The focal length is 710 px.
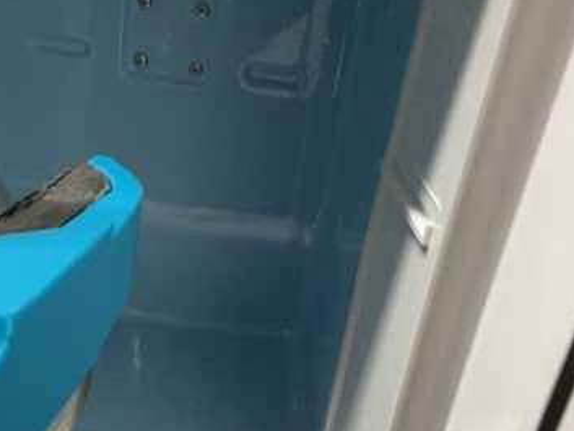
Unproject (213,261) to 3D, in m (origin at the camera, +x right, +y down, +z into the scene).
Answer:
(-0.043, 0.027, 0.415)

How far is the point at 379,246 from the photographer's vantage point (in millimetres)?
261

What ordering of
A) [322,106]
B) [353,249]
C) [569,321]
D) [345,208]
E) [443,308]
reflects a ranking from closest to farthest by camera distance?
[569,321], [443,308], [353,249], [345,208], [322,106]

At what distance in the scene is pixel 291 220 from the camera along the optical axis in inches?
16.03

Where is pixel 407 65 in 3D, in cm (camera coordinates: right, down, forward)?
(4.2, -5.3, 26.2)

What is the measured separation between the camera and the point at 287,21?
36.8 centimetres

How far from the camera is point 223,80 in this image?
37.8 centimetres

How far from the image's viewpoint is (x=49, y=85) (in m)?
0.374

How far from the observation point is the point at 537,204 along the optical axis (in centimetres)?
17.7

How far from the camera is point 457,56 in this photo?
205 millimetres

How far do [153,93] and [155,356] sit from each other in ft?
0.479

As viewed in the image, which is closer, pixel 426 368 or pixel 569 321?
pixel 569 321

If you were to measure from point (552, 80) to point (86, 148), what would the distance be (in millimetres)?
273

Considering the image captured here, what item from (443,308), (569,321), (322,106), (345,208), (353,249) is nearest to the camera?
(569,321)

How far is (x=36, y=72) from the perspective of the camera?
37.2cm

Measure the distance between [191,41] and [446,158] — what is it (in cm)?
20.7

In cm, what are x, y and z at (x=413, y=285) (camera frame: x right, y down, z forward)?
(3.7, 2.1, 21.3)

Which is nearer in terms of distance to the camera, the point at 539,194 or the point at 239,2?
the point at 539,194

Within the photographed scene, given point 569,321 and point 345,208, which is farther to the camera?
point 345,208

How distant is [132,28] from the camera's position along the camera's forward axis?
1.204ft

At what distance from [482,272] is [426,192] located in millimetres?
30

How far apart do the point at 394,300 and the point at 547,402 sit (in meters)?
0.067

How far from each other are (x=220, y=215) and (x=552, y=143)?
0.827 feet
